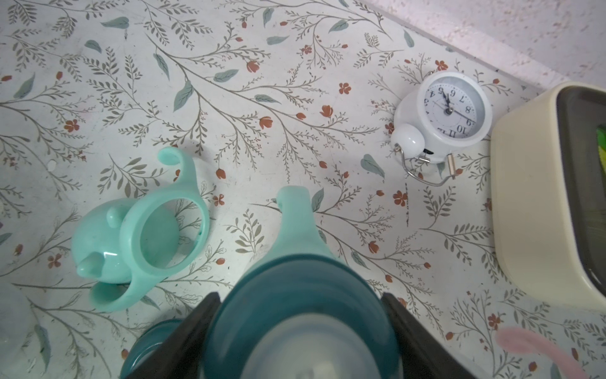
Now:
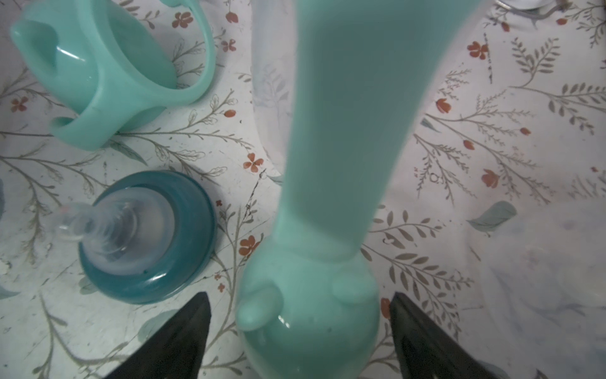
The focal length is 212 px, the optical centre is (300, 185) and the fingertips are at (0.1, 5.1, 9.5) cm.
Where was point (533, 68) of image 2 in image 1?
[437, 212]
